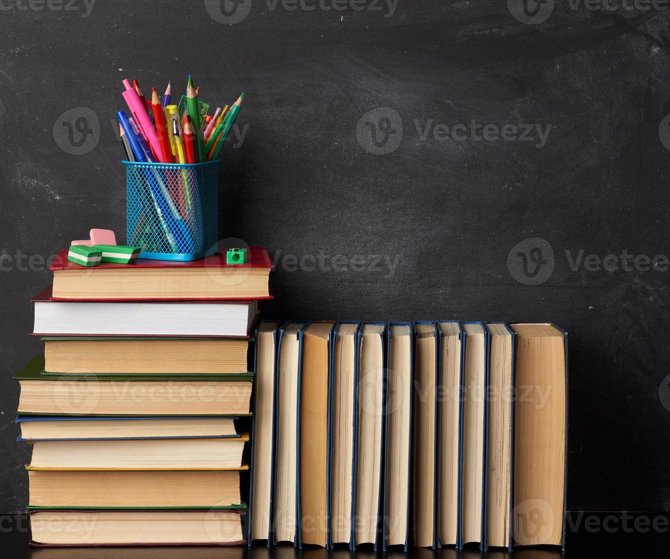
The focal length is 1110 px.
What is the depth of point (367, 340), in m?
1.063
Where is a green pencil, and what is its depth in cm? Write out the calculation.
Position in the image: (195, 118)
Opposite edges: (188, 76), (201, 161)
Apparent size = sqrt((201 - 188)^2 + (161 - 76)^2) = 86 px
Actual size ≈ 8.1 cm
Depth = focal length * actual size / apparent size = 1110 * 8.1 / 86 = 104.5 cm
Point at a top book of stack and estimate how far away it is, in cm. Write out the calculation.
Position in the image: (166, 279)
Opposite edges: (55, 281), (268, 277)
Apparent size = sqrt((268 - 55)^2 + (281 - 277)^2) = 213 px
Actual size ≈ 19.9 cm
Depth = focal length * actual size / apparent size = 1110 * 19.9 / 213 = 103.7 cm
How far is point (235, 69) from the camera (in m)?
1.162
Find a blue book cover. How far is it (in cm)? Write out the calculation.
Position in the image: (362, 434)
Opposite edges: (370, 322), (374, 547)
Apparent size = sqrt((374 - 370)^2 + (547 - 322)^2) = 225 px
Actual size ≈ 21.8 cm
Depth = focal length * actual size / apparent size = 1110 * 21.8 / 225 = 107.5 cm
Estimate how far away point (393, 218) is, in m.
1.189
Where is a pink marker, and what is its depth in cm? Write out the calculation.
Position in the image: (141, 117)
Opposite edges: (123, 80), (163, 162)
Apparent size = sqrt((163 - 123)^2 + (162 - 80)^2) = 91 px
Actual size ≈ 8.6 cm
Depth = focal length * actual size / apparent size = 1110 * 8.6 / 91 = 104.9 cm
